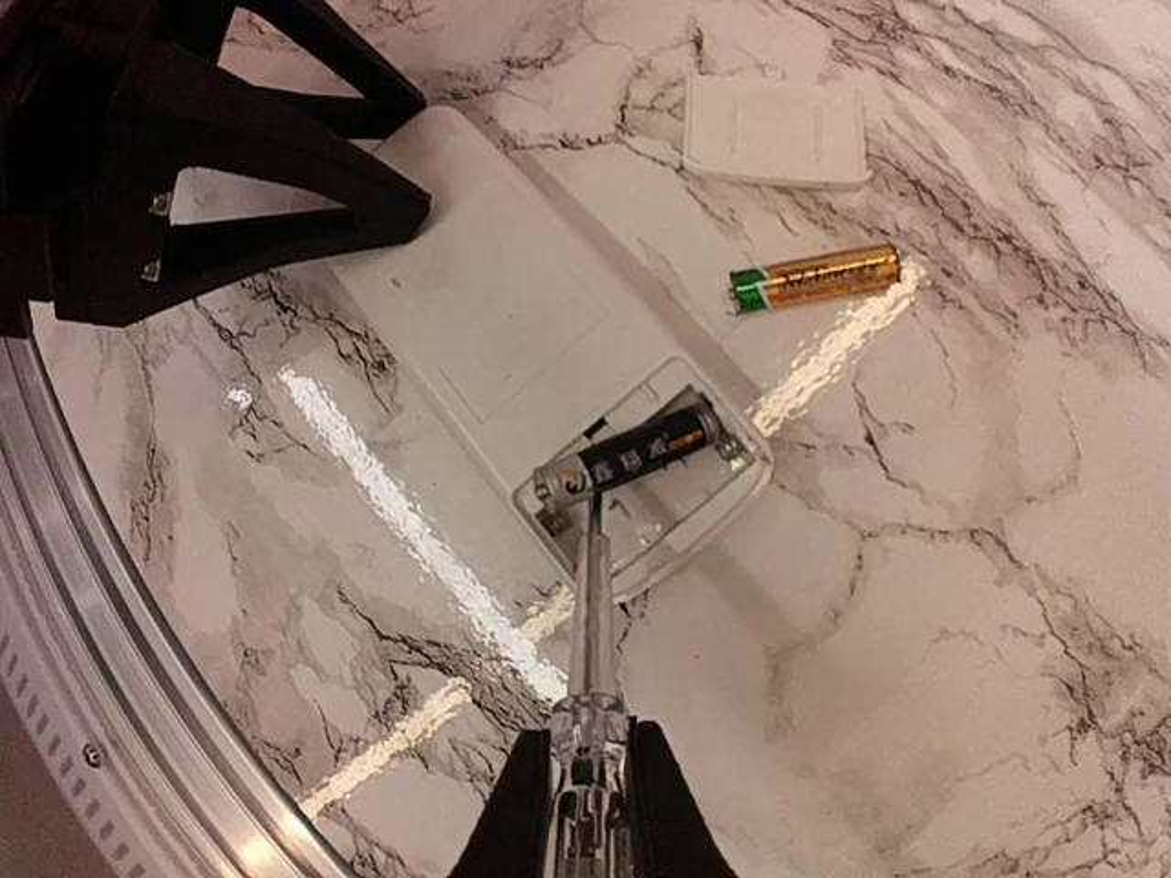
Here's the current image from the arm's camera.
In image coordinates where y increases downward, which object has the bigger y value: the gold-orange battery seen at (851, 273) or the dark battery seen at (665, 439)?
the dark battery
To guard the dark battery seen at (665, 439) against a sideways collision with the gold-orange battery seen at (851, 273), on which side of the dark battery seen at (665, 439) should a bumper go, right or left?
right
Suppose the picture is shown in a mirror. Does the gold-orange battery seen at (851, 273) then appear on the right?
no
